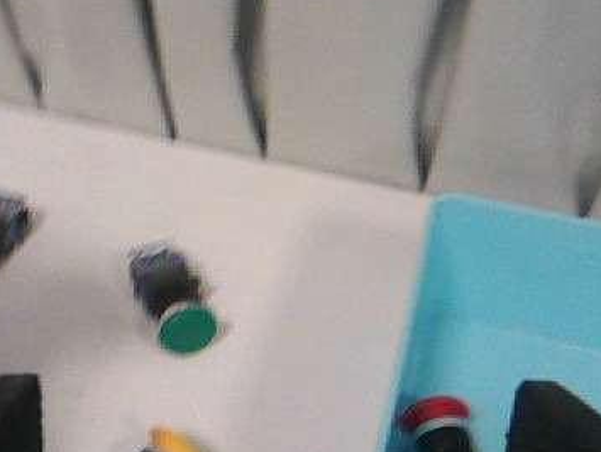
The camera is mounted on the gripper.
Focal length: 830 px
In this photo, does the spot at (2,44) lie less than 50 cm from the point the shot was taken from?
No

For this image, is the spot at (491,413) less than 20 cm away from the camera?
No

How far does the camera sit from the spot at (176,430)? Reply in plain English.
48.6 cm or so.

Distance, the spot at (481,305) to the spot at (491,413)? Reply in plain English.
I'd say 7.0 cm.

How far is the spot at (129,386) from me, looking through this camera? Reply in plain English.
50.7 cm or so.

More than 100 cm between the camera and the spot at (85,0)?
No

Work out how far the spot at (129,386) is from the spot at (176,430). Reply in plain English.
4.4 cm or so.

